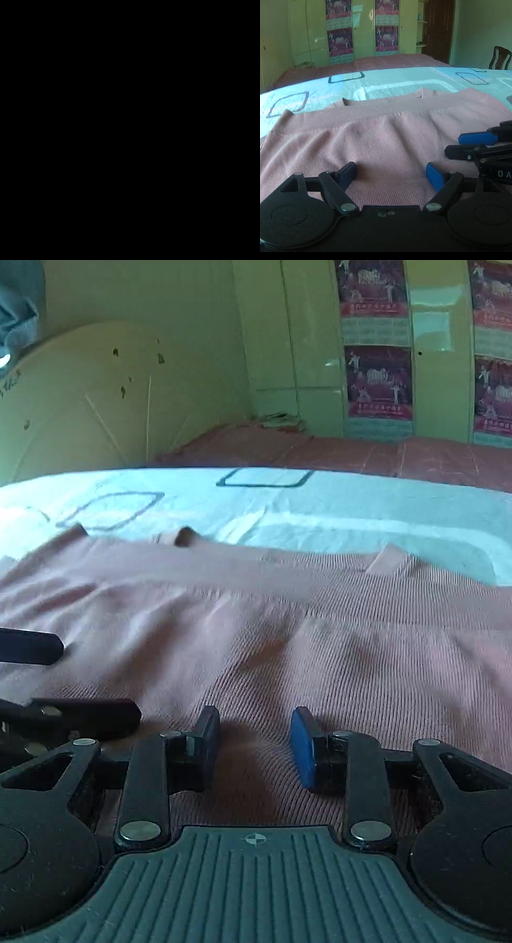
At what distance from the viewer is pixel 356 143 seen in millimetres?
178

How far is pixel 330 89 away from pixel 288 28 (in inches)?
86.31

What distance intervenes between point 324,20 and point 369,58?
3.411 feet

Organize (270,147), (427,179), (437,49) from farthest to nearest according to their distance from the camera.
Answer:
(437,49)
(270,147)
(427,179)

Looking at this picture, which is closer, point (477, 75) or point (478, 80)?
point (478, 80)

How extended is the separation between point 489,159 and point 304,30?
2446 millimetres

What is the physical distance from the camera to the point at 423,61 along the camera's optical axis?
1430mm

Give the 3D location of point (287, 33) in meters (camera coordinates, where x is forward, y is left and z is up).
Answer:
(1.387, 1.443, 1.342)

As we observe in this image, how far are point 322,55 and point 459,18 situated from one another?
9.940 feet

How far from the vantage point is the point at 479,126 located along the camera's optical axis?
0.207 m

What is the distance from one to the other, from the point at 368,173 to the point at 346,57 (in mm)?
2296

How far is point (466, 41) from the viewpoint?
241.6 centimetres

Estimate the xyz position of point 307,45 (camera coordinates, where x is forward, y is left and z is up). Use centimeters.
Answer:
(171.6, 121.4, 123.4)

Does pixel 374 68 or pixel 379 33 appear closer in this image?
pixel 374 68

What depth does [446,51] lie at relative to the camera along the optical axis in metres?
2.889

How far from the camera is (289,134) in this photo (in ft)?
0.642

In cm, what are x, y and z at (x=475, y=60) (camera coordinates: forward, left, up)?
(235.9, -184.0, 138.8)

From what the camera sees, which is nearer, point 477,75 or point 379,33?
point 477,75

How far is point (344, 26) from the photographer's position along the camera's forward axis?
1732mm

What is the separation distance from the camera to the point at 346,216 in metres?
0.052

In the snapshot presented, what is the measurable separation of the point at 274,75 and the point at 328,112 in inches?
58.90

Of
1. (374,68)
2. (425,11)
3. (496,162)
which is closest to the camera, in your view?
(496,162)

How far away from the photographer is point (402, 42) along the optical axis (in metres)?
2.149
